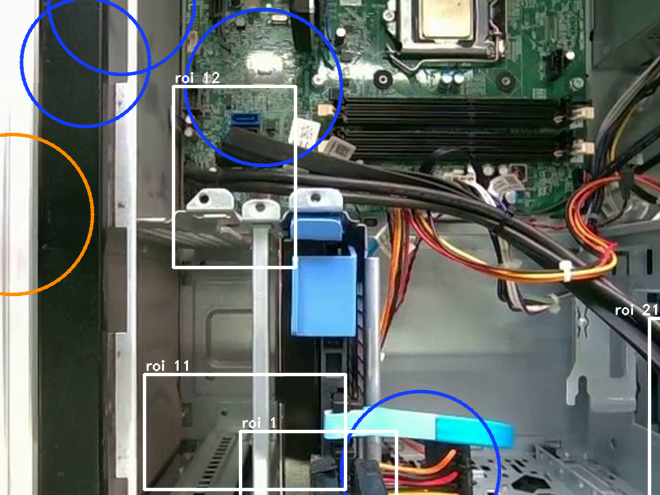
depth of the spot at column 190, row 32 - 31.4 cm
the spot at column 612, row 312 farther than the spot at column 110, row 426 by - 8.0 cm
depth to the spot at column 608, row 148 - 31.0 cm
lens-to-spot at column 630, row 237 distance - 27.6 cm
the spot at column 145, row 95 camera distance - 24.5 cm
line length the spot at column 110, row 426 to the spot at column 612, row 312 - 20.9 cm
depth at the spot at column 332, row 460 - 16.8 cm
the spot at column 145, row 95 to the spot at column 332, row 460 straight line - 18.6 cm
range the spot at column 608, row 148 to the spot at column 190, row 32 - 25.9 cm
